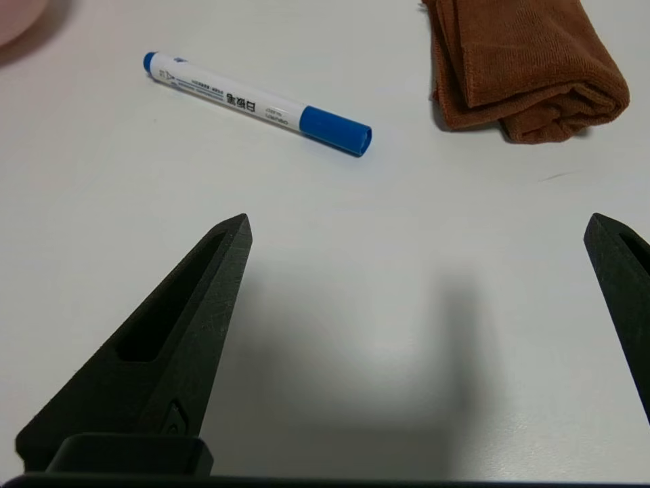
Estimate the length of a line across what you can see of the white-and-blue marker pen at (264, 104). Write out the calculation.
True size ≈ 14.5 cm
Edges: (143, 59), (370, 144)
Size in pixels = √((370 - 143)² + (144 - 59)²) = 242 px
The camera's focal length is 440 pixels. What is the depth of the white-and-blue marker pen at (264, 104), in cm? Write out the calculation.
Distance = focal length · true size / size in pixels = 440 · 14.5 / 242 = 26.4 cm
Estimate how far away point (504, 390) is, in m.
0.187
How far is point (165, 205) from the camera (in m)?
0.223
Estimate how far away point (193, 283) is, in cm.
9.1
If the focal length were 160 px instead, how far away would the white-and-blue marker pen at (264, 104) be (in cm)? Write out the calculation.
Distance = focal length · true size / size in pixels = 160 · 14.5 / 242 = 9.6 cm
